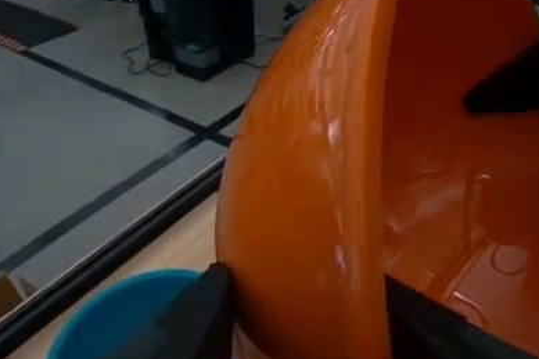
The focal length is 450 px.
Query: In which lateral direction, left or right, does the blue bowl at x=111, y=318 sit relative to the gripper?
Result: left
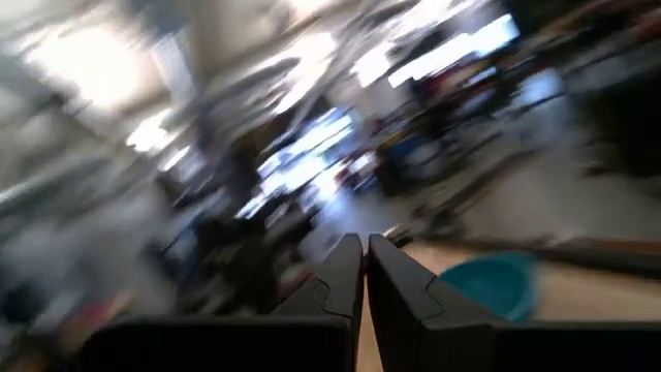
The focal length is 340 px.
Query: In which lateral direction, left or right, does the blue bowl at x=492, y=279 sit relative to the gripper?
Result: right
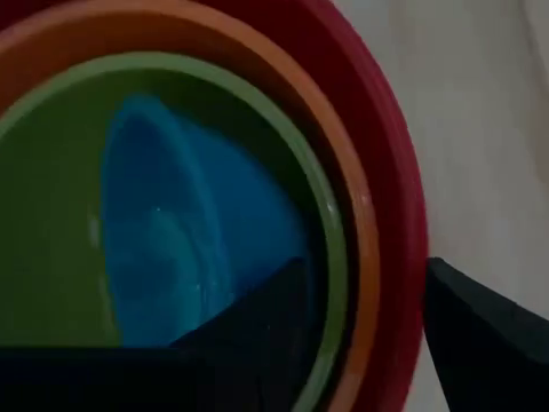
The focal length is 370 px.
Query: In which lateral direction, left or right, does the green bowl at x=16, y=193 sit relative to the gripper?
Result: left
